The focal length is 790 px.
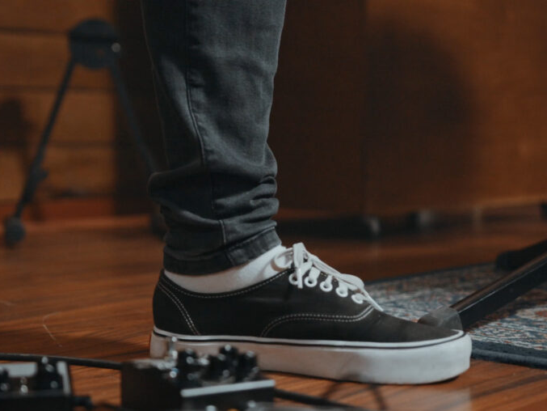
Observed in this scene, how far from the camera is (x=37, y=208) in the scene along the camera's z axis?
7.30ft

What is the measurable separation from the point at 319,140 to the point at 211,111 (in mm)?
1178

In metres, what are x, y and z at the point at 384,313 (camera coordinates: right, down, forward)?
(0.10, 0.10, 0.71)

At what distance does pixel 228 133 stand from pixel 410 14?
1.26 metres

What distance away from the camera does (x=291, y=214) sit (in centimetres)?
233

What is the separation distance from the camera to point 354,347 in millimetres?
683

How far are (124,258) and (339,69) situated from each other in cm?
65

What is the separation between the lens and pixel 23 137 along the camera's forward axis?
2203mm

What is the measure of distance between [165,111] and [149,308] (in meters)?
0.42

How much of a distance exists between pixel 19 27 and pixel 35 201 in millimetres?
488

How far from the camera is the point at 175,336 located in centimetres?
74

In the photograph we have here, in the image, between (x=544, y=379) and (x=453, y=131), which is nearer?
(x=544, y=379)

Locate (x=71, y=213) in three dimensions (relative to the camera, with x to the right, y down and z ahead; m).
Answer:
(-0.60, 0.02, 2.30)

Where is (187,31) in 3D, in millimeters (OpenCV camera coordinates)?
(-73, -149, 671)

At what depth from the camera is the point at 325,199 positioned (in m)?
1.86

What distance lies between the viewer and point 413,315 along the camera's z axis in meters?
0.97

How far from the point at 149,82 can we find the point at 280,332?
191 cm

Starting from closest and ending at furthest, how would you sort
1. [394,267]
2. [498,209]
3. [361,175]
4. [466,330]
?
[466,330] → [394,267] → [361,175] → [498,209]

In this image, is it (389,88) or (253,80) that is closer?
(253,80)

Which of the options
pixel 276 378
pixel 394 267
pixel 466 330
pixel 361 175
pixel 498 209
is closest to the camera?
pixel 276 378

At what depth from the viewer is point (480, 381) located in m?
0.70

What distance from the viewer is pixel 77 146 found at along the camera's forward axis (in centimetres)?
232

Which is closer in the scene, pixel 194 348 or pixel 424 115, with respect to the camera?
pixel 194 348
